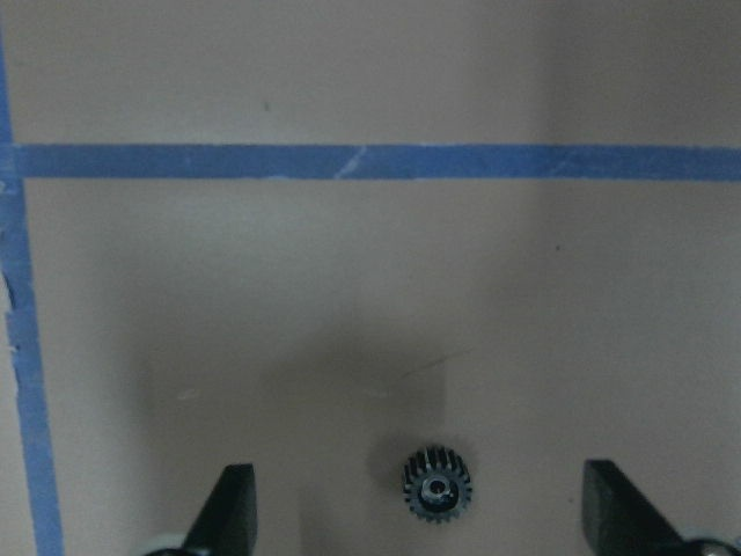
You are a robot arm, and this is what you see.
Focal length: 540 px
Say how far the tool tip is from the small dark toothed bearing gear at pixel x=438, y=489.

2.0 centimetres

